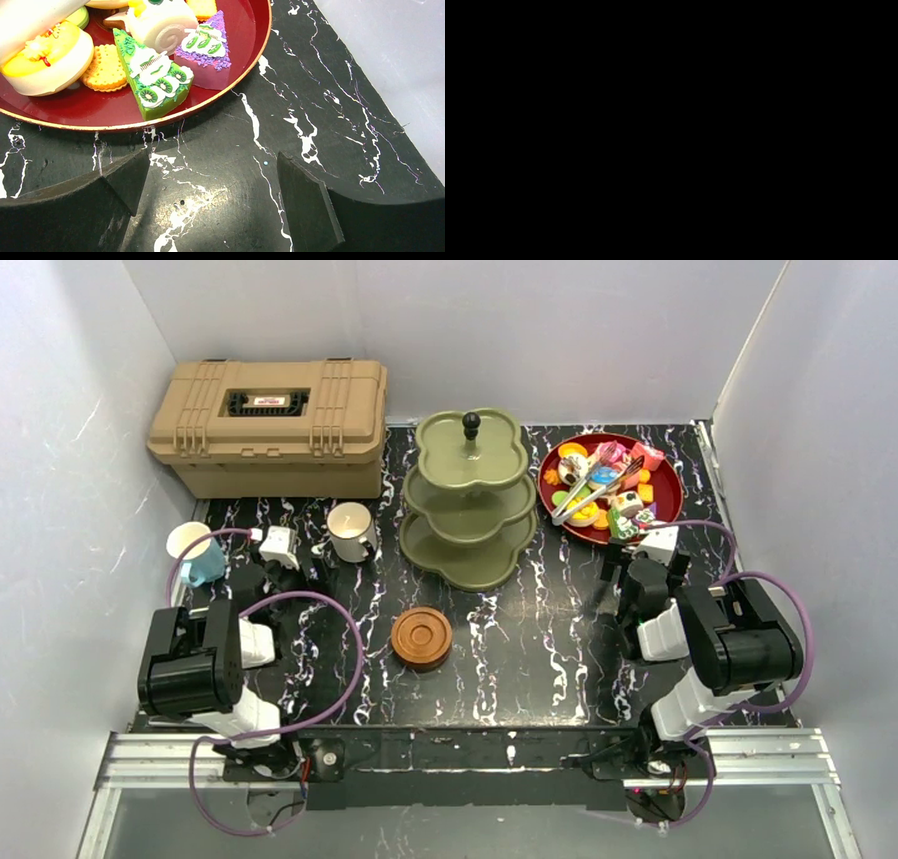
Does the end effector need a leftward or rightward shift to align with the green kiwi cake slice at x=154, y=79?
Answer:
Left
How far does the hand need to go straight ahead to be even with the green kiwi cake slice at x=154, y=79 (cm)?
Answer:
About 5.0 centimeters
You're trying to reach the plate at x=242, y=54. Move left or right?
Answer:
Right
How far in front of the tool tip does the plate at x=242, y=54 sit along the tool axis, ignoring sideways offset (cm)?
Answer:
About 12.7 centimeters
